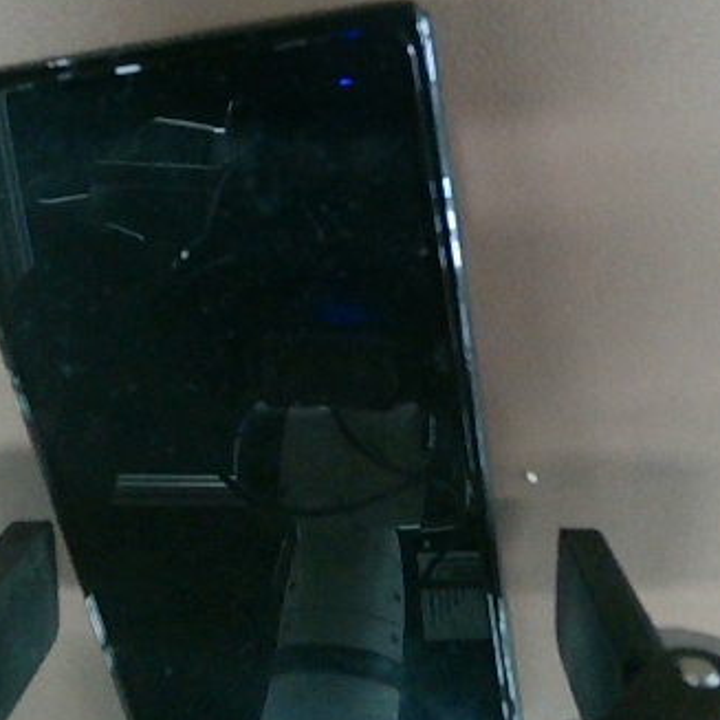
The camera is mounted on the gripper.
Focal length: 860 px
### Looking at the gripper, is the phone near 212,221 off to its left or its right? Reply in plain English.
Pretty sure it's left.

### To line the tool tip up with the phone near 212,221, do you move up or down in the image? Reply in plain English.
Needs to go up.

